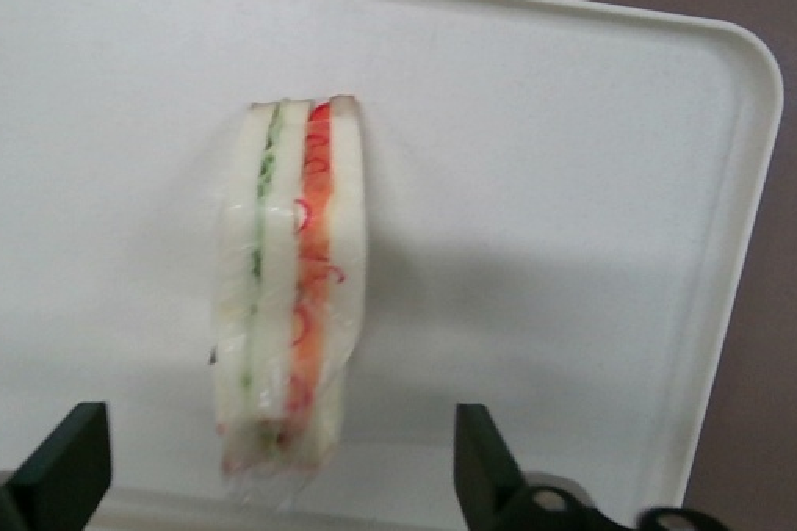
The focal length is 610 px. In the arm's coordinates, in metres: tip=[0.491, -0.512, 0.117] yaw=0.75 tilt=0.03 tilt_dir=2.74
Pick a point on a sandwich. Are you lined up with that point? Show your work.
Sandwich: pixel (293, 284)
Where the gripper would land: (296, 367)
Error right in the picture ≈ -0.002 m
Error up in the picture ≈ 0.025 m
Picture right, in the arm's axes = (cos(yaw), sin(yaw)) = (cos(0.75), sin(0.75)) = (0.732, 0.682)
Picture up, in the arm's axes = (-sin(yaw), cos(yaw)) = (-0.682, 0.732)
Move = error right × picture right + error up × picture up = -0.002 × (0.732, 0.682) + 0.025 × (-0.682, 0.732) = (-0.019, 0.017) m
New position = tip + move = (0.491, -0.512) + (-0.019, 0.017) = (0.472, -0.495) m
Distance to move = √((-0.019)² + 0.017²) = 0.025 m
Lined up (within 0.02 m)? 0.025 ≥ 0.02, so no
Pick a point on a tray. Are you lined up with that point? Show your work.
Tray: pixel (16, 118)
Where the gripper would land: (296, 367)
Error right in the picture ≈ -0.125 m
Error up in the picture ≈ 0.084 m
Picture right, in the arm's axes = (cos(yaw), sin(yaw)) = (cos(0.75), sin(0.75)) = (0.732, 0.682)
Picture up, in the arm's axes = (-sin(yaw), cos(yaw)) = (-0.682, 0.732)
Move = error right × picture right + error up × picture up = -0.125 × (0.732, 0.682) + 0.084 × (-0.682, 0.732) = (-0.149, -0.024) m
New position = tip + move = (0.491, -0.512) + (-0.149, -0.024) = (0.342, -0.536) m
Distance to move = √((-0.149)² + (-0.024)²) = 0.151 m
Lined up (within 0.02 m)? 0.151 ≥ 0.02, so no
